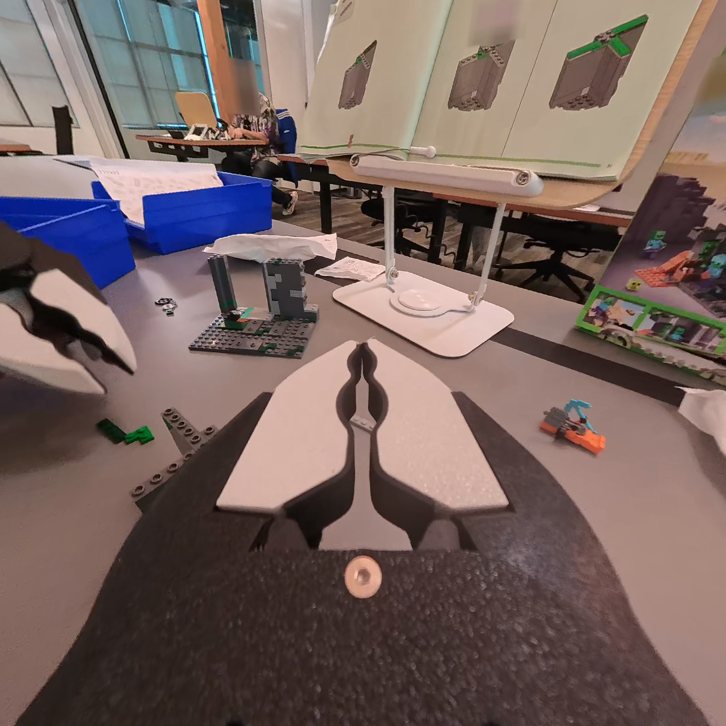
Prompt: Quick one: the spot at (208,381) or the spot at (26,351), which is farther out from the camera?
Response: spot at (208,381)

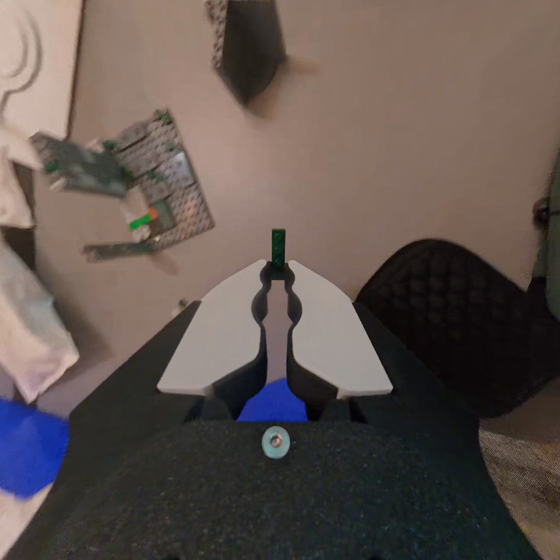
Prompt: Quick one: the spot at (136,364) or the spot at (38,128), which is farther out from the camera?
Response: spot at (38,128)

